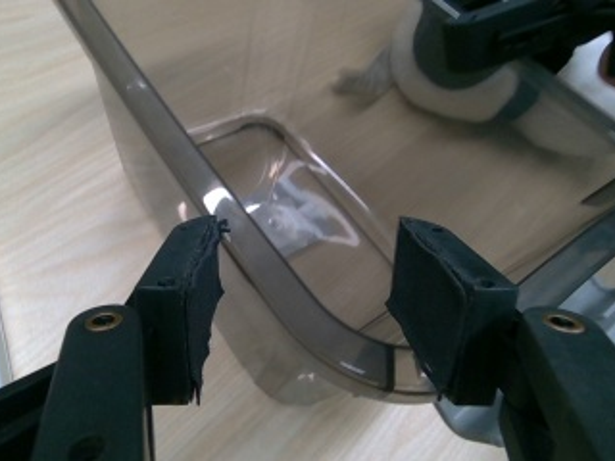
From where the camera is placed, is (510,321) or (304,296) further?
(304,296)

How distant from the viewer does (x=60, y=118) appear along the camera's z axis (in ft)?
0.912

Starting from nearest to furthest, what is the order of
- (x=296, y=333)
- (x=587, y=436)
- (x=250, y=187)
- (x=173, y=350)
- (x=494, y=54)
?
(x=587, y=436) < (x=173, y=350) < (x=296, y=333) < (x=494, y=54) < (x=250, y=187)

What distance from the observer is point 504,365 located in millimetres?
77

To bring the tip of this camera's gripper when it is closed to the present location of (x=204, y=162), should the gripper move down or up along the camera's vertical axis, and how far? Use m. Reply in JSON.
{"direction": "up", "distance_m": 0.029}

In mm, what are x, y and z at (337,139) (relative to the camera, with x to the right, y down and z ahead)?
(20, -64, 297)

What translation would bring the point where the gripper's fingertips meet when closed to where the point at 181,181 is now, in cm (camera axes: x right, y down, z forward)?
(-3.8, -2.2, 0.8)

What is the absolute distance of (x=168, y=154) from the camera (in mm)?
128

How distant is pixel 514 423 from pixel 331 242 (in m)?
0.199

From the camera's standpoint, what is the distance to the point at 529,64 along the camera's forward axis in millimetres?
201

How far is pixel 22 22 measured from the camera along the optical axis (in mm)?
328

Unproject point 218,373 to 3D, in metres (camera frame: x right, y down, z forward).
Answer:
(-0.046, 0.072, 0.208)

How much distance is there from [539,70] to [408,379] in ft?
0.568

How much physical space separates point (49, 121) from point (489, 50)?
272 millimetres

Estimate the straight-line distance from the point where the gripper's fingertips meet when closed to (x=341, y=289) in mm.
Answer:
142

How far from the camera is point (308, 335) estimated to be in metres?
0.096

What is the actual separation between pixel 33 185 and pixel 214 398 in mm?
171

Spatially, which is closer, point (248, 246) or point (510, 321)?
point (510, 321)

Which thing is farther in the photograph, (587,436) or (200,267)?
(200,267)

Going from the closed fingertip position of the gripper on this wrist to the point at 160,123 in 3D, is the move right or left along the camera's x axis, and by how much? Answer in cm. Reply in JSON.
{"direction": "left", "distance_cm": 4.9}

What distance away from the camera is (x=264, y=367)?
0.626 ft

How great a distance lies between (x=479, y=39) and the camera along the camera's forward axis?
178 millimetres

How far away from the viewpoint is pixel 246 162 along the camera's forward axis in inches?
11.41

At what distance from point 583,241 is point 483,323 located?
9.6 cm

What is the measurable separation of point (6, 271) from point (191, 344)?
0.638 ft

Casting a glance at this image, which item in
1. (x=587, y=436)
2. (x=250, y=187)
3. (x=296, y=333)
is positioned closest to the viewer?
(x=587, y=436)

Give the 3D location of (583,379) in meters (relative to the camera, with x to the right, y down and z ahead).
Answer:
(0.037, 0.020, 0.059)
